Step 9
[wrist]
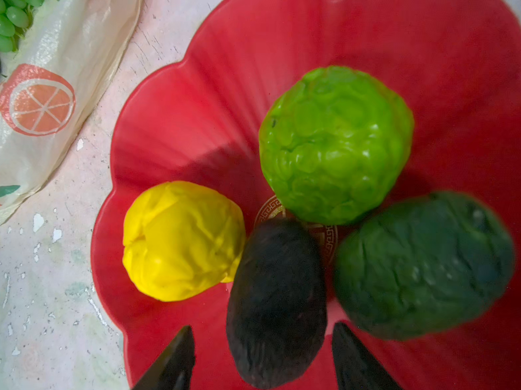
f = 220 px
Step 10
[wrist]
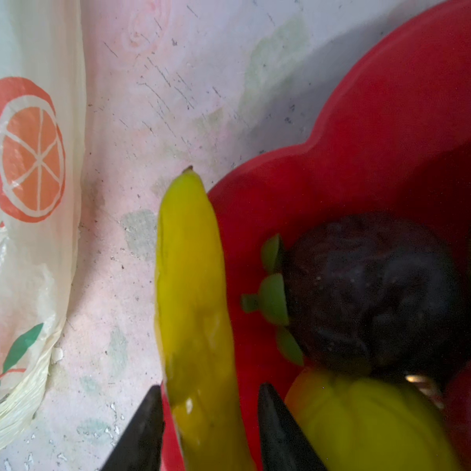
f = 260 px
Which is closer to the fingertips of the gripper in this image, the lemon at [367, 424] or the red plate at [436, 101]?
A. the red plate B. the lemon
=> B
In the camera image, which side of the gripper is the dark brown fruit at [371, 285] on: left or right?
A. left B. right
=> B
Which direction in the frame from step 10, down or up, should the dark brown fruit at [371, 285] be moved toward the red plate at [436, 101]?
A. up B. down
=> A
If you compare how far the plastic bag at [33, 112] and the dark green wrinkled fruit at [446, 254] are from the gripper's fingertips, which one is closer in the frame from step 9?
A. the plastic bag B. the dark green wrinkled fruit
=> B
